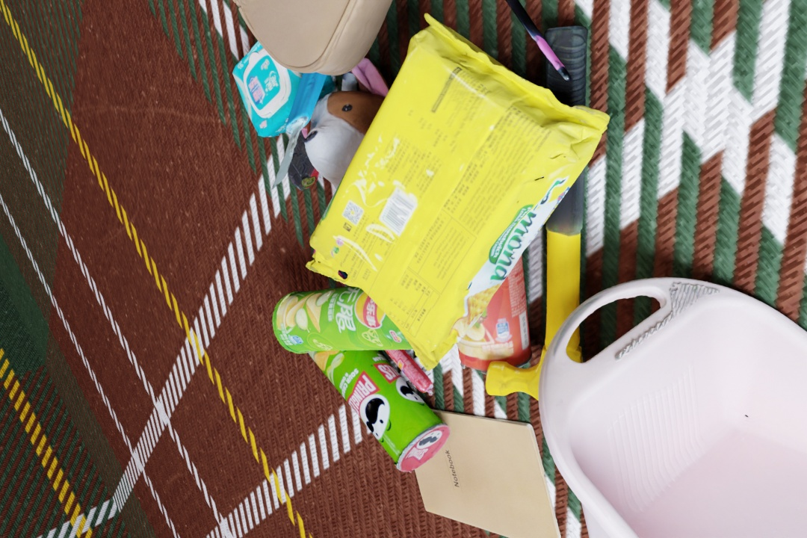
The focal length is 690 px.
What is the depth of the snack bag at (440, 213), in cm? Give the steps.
Edge pixels: (550, 89), (408, 344)
Actual size ≈ 22.6 cm
Apparent size = √((550 − 408)² + (344 − 89)²) = 292 px
Distance from the camera = focal length × actual size / apparent size = 690 × 22.6 / 292 = 53.4 cm
